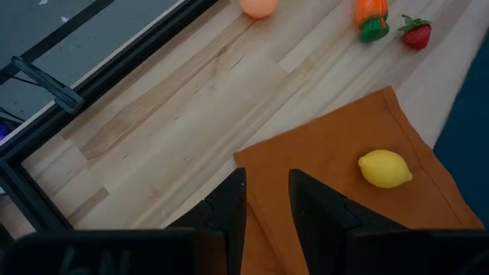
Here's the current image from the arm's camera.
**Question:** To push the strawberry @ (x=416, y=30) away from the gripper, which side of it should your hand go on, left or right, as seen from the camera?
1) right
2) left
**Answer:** 2) left

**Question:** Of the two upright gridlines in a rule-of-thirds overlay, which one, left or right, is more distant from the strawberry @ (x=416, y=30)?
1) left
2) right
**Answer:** 1) left

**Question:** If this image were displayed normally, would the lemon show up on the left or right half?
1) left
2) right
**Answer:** 2) right

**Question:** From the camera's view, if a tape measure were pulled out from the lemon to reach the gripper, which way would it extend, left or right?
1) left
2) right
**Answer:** 1) left

